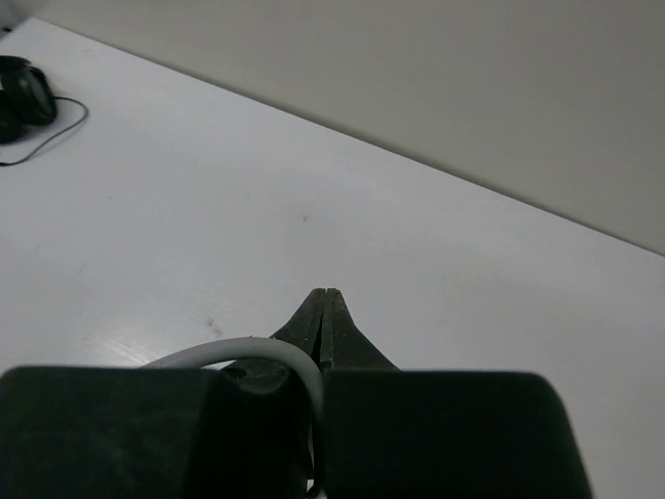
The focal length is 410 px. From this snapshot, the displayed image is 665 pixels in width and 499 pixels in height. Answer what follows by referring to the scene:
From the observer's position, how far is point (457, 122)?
1.531ft

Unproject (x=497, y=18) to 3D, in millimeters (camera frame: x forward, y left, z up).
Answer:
(351, -135, 198)

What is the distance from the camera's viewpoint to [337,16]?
1.372 ft

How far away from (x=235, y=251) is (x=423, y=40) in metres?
0.30

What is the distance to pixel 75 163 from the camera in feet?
1.74

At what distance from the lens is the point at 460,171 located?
53.3 cm

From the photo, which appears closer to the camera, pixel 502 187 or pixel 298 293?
pixel 298 293

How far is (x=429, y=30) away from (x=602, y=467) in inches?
17.92

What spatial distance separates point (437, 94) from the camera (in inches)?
17.54

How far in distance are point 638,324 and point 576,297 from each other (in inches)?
2.84

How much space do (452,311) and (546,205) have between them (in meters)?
0.19

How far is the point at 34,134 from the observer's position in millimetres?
547

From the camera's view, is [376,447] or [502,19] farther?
[502,19]

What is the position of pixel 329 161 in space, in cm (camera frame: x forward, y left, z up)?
(54.5, 1.6, 11.3)

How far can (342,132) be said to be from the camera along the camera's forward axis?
0.57 metres

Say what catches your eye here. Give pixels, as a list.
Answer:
- cable [261,348]

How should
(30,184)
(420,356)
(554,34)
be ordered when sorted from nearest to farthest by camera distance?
(554,34)
(420,356)
(30,184)

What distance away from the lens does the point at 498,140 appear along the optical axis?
463 mm
